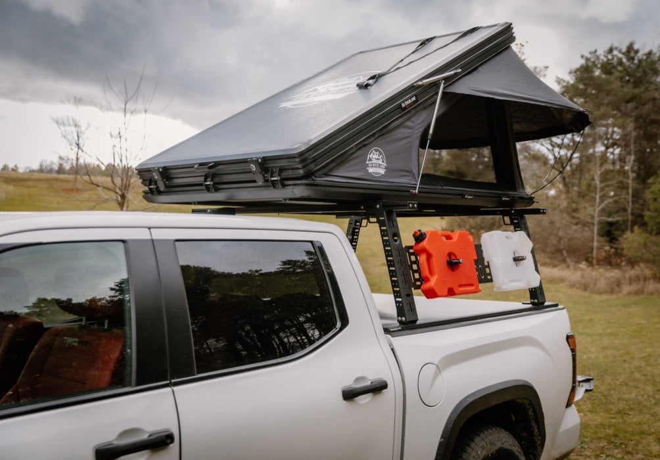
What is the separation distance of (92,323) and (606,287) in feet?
69.2

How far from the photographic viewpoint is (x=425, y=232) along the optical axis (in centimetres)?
313

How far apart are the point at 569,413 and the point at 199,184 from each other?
2.69 m

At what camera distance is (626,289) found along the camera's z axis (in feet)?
62.9

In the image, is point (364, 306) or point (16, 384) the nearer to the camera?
point (16, 384)

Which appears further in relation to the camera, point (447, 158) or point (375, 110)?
point (447, 158)

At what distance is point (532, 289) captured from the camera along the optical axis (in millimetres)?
3648

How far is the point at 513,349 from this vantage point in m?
3.08

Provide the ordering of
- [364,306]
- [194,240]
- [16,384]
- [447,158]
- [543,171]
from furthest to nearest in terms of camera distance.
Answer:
[543,171]
[447,158]
[364,306]
[194,240]
[16,384]

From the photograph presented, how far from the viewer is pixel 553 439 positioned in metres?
3.33

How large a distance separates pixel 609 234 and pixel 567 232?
455 cm

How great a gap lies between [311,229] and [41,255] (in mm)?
1125

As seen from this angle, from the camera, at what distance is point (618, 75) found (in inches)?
1315

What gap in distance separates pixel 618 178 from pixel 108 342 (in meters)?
34.9

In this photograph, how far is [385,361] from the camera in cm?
249

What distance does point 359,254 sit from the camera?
2755cm

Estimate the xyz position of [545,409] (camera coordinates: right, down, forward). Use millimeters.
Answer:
(1243, 1038, 3197)

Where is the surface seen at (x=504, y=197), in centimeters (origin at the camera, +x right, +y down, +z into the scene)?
(121, -22, 383)

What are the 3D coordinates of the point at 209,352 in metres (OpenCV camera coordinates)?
(-0.43, 0.44, 1.99)

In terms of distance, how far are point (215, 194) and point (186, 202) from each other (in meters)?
0.40

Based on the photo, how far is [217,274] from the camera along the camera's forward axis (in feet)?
6.93

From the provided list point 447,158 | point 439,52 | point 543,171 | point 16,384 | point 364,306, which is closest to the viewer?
point 16,384
